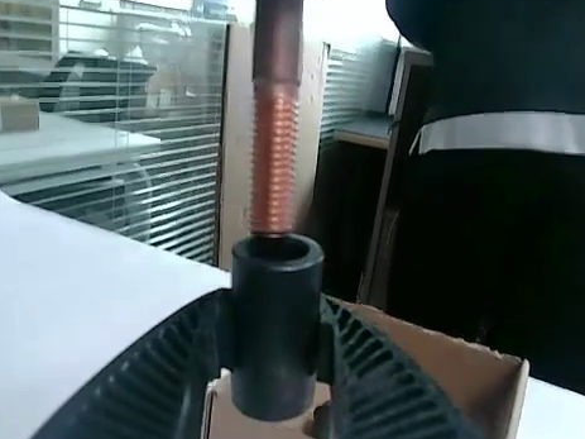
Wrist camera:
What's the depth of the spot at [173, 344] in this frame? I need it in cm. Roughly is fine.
Around 12 centimetres.

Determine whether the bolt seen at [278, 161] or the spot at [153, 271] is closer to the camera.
The bolt seen at [278, 161], by the look of it.

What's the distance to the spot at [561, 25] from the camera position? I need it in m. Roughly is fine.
Its depth is about 0.68 metres.

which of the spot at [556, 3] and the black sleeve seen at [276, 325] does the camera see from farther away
Probably the spot at [556, 3].

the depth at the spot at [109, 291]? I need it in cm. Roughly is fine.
That's 51 centimetres.

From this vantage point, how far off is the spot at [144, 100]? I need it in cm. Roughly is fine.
About 102 centimetres.

